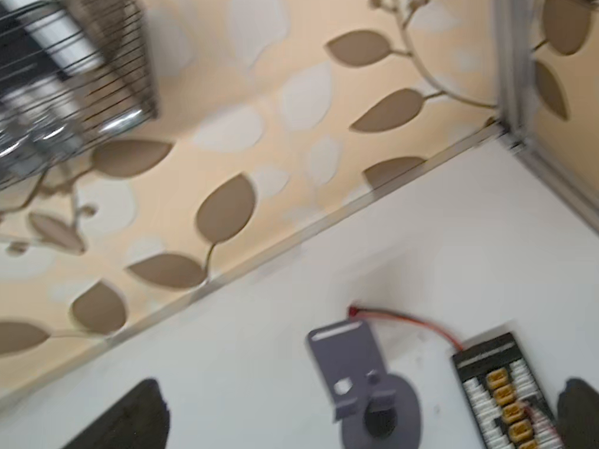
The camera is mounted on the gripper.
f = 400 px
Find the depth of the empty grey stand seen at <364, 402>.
Somewhere near 36.8 cm.
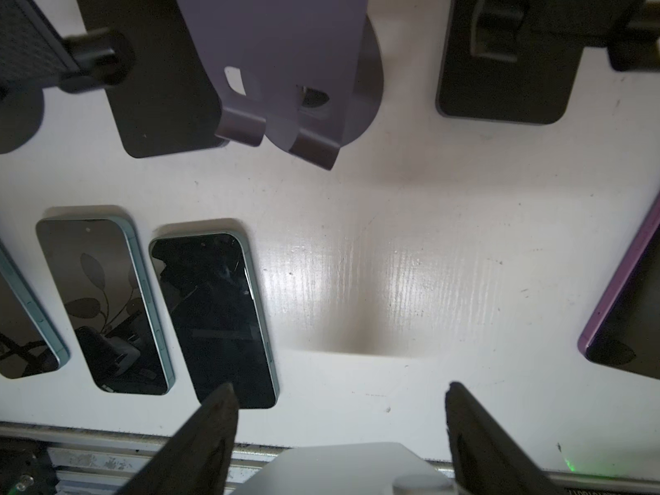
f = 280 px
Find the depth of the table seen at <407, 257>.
Somewhere near 19.0 cm.
